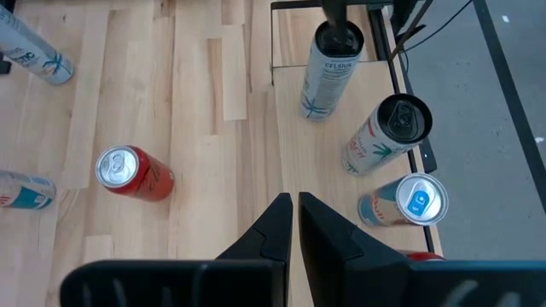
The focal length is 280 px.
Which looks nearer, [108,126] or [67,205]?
[67,205]

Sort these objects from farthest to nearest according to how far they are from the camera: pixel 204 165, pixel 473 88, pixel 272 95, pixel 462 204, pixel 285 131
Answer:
pixel 473 88, pixel 462 204, pixel 272 95, pixel 204 165, pixel 285 131

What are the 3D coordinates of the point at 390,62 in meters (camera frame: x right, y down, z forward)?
(0.202, -0.156, 0.466)

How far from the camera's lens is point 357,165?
0.371 m

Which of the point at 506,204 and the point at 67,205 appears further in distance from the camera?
the point at 506,204

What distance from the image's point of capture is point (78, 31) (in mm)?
552

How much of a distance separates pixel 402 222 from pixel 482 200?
1289 millimetres

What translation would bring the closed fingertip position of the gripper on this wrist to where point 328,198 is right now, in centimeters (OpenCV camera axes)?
(7.6, 4.5, 30.3)

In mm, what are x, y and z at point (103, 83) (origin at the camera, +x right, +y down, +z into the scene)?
(-313, -134, 518)

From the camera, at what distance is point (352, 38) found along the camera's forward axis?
29.3 cm

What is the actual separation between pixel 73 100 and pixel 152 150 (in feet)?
0.613

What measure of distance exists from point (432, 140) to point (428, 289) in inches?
59.86

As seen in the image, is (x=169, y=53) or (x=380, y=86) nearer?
(x=380, y=86)

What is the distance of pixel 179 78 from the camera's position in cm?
52.0

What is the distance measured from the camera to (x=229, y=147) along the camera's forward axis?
1.580ft

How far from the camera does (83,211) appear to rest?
1.488ft

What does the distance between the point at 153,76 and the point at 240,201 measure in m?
0.289

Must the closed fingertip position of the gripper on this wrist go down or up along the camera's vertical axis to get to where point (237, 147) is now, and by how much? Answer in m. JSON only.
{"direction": "up", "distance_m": 0.033}

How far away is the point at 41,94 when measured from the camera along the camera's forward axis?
0.514 meters

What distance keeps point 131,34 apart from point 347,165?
1.594ft

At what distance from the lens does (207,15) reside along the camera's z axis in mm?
558

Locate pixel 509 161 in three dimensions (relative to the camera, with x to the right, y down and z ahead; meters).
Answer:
(1.143, 0.030, 1.315)

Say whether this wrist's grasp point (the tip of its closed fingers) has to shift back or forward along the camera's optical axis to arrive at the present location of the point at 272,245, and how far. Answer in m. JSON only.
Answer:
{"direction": "back", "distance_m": 0.044}

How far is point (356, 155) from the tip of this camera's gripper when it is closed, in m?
0.266

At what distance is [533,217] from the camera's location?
1245mm

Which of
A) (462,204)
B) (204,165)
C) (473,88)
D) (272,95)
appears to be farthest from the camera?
(473,88)

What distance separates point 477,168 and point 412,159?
113.5 centimetres
